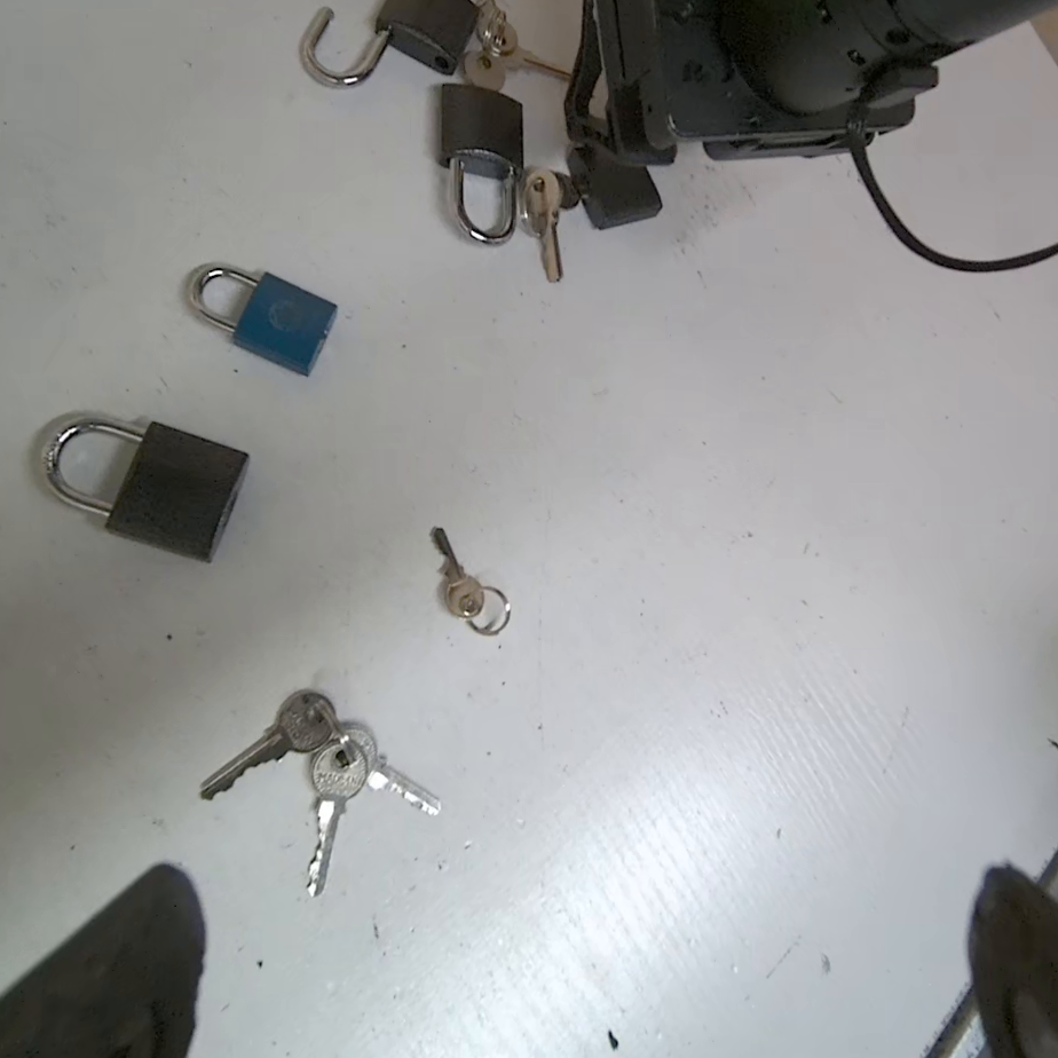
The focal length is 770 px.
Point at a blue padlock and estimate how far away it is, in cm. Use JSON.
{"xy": [283, 321], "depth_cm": 24.4}
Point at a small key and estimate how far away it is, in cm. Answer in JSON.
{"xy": [542, 187], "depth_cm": 30.0}
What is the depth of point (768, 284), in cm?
33.4
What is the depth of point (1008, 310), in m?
0.387
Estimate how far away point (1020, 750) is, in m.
0.324
